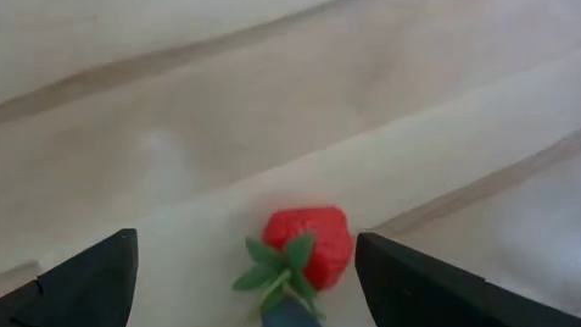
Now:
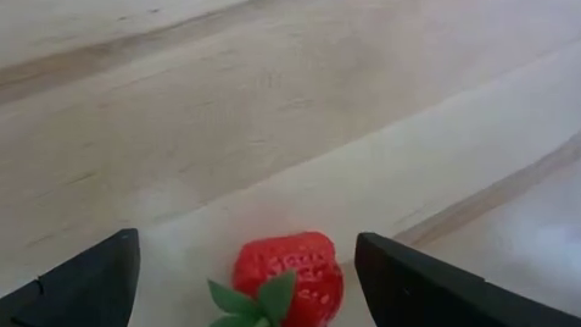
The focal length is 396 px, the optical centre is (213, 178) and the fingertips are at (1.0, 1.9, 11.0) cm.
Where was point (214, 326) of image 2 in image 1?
[249, 273]
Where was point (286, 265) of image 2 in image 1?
[307, 228]
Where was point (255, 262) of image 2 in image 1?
[282, 225]
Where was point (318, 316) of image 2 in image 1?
[332, 269]
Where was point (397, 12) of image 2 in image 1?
[407, 26]
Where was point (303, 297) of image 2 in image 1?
[320, 253]
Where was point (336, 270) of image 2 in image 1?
[348, 234]
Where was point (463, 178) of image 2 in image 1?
[461, 168]
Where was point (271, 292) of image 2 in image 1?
[295, 248]
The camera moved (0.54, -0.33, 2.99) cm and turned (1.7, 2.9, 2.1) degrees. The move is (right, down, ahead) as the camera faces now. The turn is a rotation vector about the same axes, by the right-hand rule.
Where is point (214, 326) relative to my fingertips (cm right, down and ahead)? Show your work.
In image 1: (249, 273)
Lens distortion: small
With the camera's turn undone = (249, 273) rotated by (-1.7, -2.9, -2.1) degrees = (233, 284)
Disparity in y = 284 - 326 = -42 px
Pixels from centre = 284 - 178 = 106 px
Depth = (focal length * move down - pixels from centre * move ahead) / disparity = (396 * (-0.33) - 106 * 2.99) / (-42) = (-130.68 - 316.94) / (-42) = -447.62 / (-42) = 10.7 cm
Right of the camera = (x - centre x) * depth / focal length = (214 - 213) * 10.7 / 396 = 0.0 cm
Down from the camera = (y - centre y) * depth / focal length = (326 - 178) * 10.7 / 396 = 4.0 cm
From the fingertips = (right, down, depth) - fingertips = (0.0, 4.0, 10.7) - (1.0, 1.9, 11.0) = (-1.0, 2.1, -0.3) cm
Between the fingers? no
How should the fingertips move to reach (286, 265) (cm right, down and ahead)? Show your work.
In image 1: (307, 228)
Lens distortion: small
With the camera's turn undone = (307, 228) rotated by (-1.7, -2.9, -2.1) degrees = (288, 236)
Disparity in y = 236 - 265 = -29 px
Pixels from centre = 236 - 178 = 58 px
Depth = (focal length * move down - pixels from centre * move ahead) / disparity = (396 * (-0.33) - 58 * 2.99) / (-29) = (-130.68 - 173.42) / (-29) = -304.1 / (-29) = 10.5 cm
Right of the camera = (x - centre x) * depth / focal length = (286 - 213) * 10.5 / 396 = 1.9 cm
Down from the camera = (y - centre y) * depth / focal length = (265 - 178) * 10.5 / 396 = 2.3 cm
From the fingertips = (right, down, depth) - fingertips = (1.9, 2.3, 10.5) - (1.0, 1.9, 11.0) = (0.9, 0.4, -0.5) cm
Between the fingers? yes
